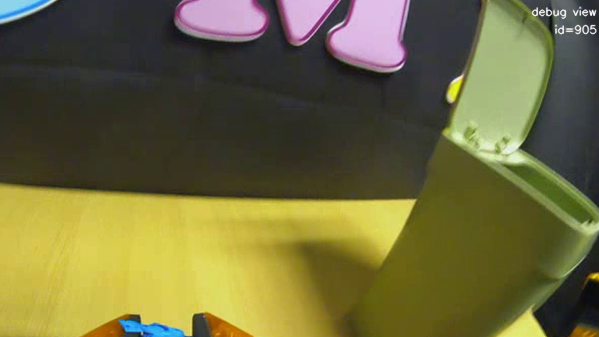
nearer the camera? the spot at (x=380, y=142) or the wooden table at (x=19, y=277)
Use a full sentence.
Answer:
The spot at (x=380, y=142) and the wooden table at (x=19, y=277) differ in depth, and the closer of them is the wooden table at (x=19, y=277).
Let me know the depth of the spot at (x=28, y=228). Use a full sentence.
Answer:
The spot at (x=28, y=228) appears at a camera distance of 34.7 cm.
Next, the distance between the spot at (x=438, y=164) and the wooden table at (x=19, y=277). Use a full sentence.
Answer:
The estimated distance from the wooden table at (x=19, y=277) to the spot at (x=438, y=164) is 50.5 cm.
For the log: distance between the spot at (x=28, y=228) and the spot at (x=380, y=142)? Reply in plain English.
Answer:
Straight-line distance, the spot at (x=28, y=228) to the spot at (x=380, y=142): 61.0 cm.
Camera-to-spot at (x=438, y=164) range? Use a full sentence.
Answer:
The image puts the spot at (x=438, y=164) at a depth of 31.5 cm.
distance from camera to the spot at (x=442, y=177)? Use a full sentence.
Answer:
Looking through the camera, the spot at (x=442, y=177) is about 30.6 cm away.
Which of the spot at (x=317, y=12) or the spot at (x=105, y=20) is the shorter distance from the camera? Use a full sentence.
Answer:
Comparing the spot at (x=317, y=12) and the spot at (x=105, y=20), the smaller distance from the camera belongs to the spot at (x=105, y=20).
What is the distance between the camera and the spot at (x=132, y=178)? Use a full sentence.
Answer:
In camera coordinates, the spot at (x=132, y=178) has a depth of 47.4 cm.
